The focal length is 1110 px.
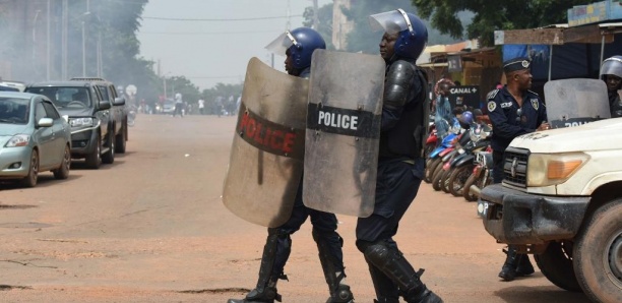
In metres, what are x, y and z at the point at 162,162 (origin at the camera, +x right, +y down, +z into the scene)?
(-3.16, 0.23, 23.62)

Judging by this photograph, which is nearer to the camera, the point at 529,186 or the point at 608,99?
the point at 529,186

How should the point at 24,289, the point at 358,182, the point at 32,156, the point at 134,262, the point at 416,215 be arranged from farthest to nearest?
the point at 32,156 > the point at 416,215 > the point at 134,262 > the point at 24,289 > the point at 358,182

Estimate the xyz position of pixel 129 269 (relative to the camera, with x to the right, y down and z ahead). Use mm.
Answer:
(-1462, 954, 8977)

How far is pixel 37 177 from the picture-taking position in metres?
17.6

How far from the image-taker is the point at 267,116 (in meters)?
6.64

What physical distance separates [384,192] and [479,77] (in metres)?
20.8

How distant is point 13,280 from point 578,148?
4.23 metres

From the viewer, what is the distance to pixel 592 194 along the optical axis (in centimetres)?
704

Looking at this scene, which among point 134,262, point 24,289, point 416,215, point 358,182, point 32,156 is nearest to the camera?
point 358,182

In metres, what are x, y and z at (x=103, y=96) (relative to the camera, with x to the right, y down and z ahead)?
(-4.55, -1.21, 24.41)

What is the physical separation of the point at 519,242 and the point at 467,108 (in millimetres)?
13312

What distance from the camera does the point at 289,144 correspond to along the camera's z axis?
21.8ft

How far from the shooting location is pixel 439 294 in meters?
7.94

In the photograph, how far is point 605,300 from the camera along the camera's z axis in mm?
6891

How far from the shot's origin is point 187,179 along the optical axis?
18.9 metres

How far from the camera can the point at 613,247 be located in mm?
6977

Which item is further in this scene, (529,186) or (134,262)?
(134,262)

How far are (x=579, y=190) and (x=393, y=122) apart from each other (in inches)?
57.6

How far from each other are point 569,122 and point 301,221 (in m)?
2.87

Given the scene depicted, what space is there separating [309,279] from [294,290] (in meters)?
0.57

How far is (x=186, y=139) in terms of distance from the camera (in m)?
35.5

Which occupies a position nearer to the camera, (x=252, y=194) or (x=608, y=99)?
(x=252, y=194)
